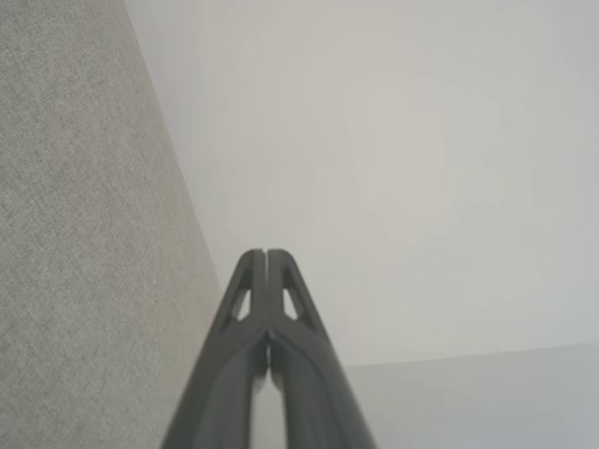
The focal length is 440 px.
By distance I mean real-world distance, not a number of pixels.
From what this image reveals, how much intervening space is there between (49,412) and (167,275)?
14.8cm

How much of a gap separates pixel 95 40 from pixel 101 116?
0.188 feet

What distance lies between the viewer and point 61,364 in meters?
0.200

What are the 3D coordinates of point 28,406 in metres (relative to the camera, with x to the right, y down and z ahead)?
(-0.115, 0.077, 0.179)

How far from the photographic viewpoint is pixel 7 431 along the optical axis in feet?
0.554

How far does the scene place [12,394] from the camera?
0.171 m

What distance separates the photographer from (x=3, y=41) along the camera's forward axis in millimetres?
183

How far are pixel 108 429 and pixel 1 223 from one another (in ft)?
0.424

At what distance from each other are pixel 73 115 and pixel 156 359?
0.170 m

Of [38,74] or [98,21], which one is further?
[98,21]

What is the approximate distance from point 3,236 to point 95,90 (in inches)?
4.93

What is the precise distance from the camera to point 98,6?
284 mm

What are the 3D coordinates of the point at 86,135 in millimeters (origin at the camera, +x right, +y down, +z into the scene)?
(-126, -53, 242)

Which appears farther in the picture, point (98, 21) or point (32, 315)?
point (98, 21)

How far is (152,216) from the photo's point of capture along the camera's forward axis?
0.318 metres

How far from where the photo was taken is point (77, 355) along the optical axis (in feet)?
0.696

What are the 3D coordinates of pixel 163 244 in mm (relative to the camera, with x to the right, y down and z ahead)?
(-107, 15, 332)

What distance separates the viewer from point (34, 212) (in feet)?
0.628

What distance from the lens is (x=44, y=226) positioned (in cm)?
19.8

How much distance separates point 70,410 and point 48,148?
0.129 metres
